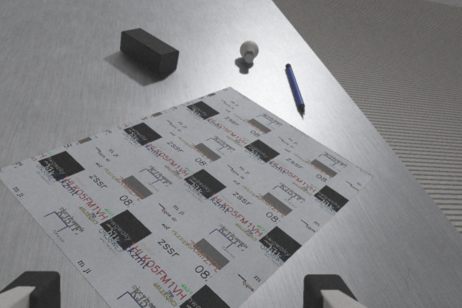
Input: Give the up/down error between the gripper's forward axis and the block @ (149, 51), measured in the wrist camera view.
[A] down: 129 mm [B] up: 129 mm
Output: B
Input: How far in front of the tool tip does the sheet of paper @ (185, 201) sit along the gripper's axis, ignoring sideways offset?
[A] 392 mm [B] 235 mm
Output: B
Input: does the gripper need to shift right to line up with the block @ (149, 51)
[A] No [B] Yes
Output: A
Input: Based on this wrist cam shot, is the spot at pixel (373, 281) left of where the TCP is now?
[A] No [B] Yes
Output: A
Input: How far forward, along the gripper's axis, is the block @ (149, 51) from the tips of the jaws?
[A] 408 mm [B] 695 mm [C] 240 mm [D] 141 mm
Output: A
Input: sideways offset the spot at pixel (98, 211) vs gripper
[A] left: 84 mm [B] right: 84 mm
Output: A
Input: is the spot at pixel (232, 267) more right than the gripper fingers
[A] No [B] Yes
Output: B
